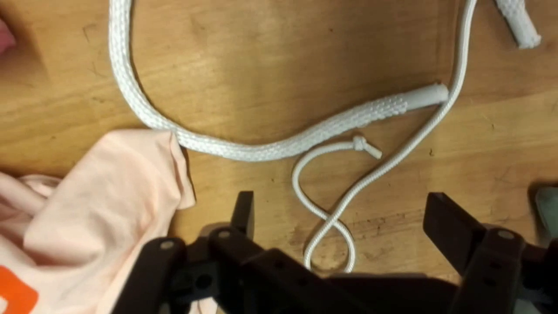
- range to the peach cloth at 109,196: 23 centimetres
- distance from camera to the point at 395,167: 26 centimetres
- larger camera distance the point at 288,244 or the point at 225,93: the point at 288,244
